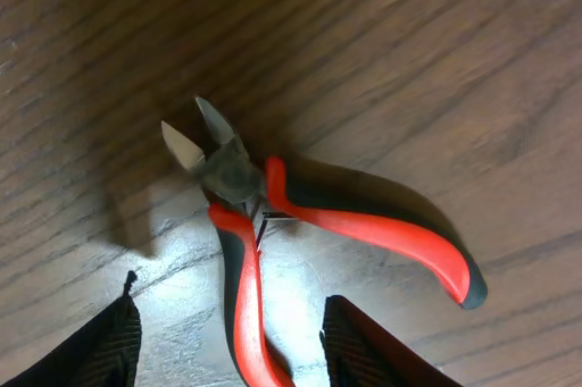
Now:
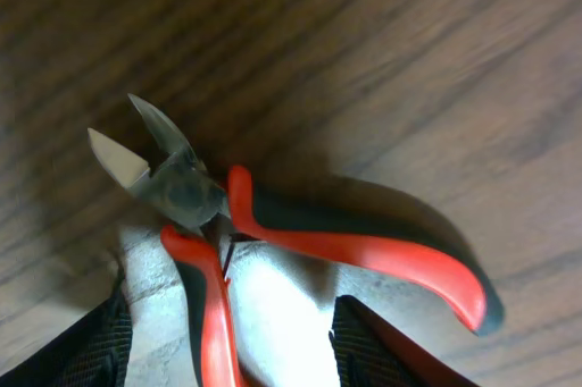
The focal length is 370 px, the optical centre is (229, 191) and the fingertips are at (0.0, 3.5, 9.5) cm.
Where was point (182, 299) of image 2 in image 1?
[219, 269]
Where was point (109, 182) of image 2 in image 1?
[172, 164]
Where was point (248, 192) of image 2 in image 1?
[282, 176]
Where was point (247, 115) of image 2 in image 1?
[280, 117]
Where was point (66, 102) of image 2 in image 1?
[142, 100]
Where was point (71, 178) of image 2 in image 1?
[138, 162]
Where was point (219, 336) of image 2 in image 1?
[250, 301]
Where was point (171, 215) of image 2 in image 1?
[220, 192]
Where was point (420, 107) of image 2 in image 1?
[416, 116]
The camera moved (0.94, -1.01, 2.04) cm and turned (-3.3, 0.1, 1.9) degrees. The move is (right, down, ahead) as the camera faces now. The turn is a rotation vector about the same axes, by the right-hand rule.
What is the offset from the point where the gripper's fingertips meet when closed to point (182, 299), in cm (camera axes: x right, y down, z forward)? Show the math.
In image 1: (219, 269)
Lens distortion: small
Without the rotation = (219, 269) rotated by (3.3, -0.1, -1.9) degrees = (221, 247)
Parallax in y = 247 - 299 = -52 px
Pixels from centre = 247 - 191 = 56 px
Depth = (focal length * move down - pixels from centre * move ahead) / parallax = (370 * (-1.01) - 56 * 2.04) / (-52) = (-373.7 - 114.24) / (-52) = -487.94 / (-52) = 9.4 cm
Right of the camera = (x - centre x) * depth / focal length = (182 - 229) * 9.4 / 370 = -1.2 cm
Down from the camera = (y - centre y) * depth / focal length = (299 - 191) * 9.4 / 370 = 2.7 cm
From the fingertips = (right, down, depth) - fingertips = (-1.2, 2.7, 9.4) - (0.0, 3.5, 9.5) = (-1.2, -0.8, -0.1) cm
Is that point where the fingertips would close? yes
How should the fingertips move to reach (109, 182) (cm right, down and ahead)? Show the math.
In image 1: (172, 164)
Lens distortion: small
Without the rotation = (172, 164) rotated by (3.3, -0.1, -1.9) degrees = (170, 144)
Parallax in x = 170 - 109 = 61 px
Pixels from centre = 170 - 229 = -59 px
Depth = (focal length * move right - pixels from centre * move ahead) / parallax = (370 * 0.94 - (-59) * 2.04) / 61 = (347.8 - (-120.36)) / 61 = 468.16 / 61 = 7.7 cm
Right of the camera = (x - centre x) * depth / focal length = (109 - 229) * 7.7 / 370 = -2.5 cm
Down from the camera = (y - centre y) * depth / focal length = (182 - 191) * 7.7 / 370 = -0.2 cm
From the fingertips = (right, down, depth) - fingertips = (-2.5, -0.2, 7.7) - (0.0, 3.5, 9.5) = (-2.5, -3.7, -1.8) cm
Is that point where the fingertips would close? no
